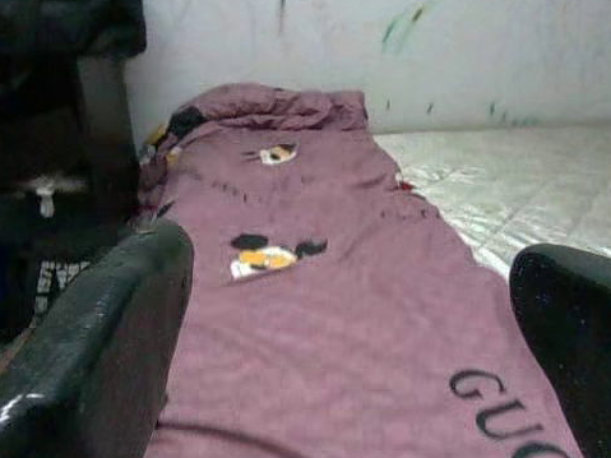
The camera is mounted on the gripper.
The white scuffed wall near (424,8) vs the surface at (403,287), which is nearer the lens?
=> Going with the surface at (403,287).
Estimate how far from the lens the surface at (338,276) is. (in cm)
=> Its depth is about 63.0 centimetres.
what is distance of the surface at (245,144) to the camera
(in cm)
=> Looks like 119.3 centimetres.
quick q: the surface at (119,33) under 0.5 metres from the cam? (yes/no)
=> no
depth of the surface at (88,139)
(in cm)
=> That's 99.1 centimetres.
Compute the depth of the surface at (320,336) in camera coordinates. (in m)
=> Roughly 0.514 metres from the viewpoint.
